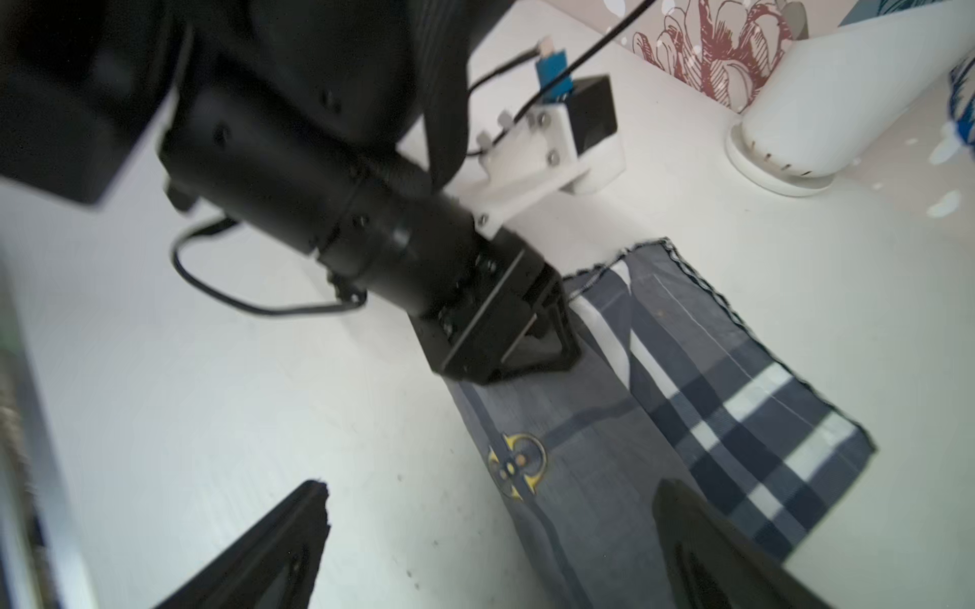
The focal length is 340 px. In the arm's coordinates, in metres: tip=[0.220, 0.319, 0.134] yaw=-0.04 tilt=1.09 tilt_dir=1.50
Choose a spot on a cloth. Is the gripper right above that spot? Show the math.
Cloth: at (678, 400)
Going straight down, the gripper lands at: (473, 532)
Offset right in the picture ≈ 0.143 m
Offset up in the picture ≈ 0.077 m
Picture right, in the arm's axes = (cos(yaw), sin(yaw)) = (cos(-0.04), sin(-0.04)) = (0.999, -0.040)
Picture up, in the arm's axes = (-sin(yaw), cos(yaw)) = (0.040, 0.999)
Move = offset right × picture right + offset up × picture up = 0.143 × (0.999, -0.040) + 0.077 × (0.040, 0.999) = (0.146, 0.071) m
New position = tip + move = (0.220, 0.319) + (0.146, 0.071) = (0.366, 0.390) m
Distance to move = √(0.146² + 0.071²) = 0.162 m
Lined up (within 0.02 m)? 0.162 ≥ 0.02, so no
